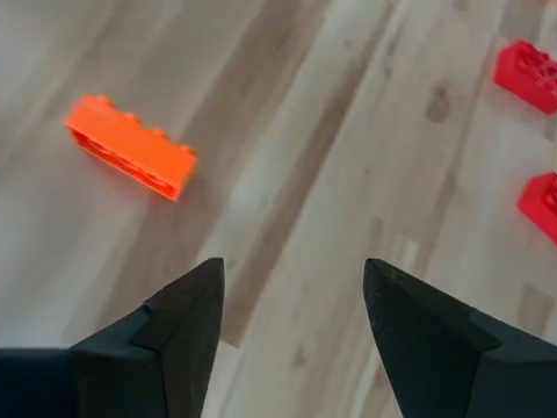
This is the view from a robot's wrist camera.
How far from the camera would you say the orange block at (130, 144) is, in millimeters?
186
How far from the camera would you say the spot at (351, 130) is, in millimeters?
264
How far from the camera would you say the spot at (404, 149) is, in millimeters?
276
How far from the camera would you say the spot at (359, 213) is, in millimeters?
255
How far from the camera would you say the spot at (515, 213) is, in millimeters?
299
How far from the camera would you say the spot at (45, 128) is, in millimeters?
202
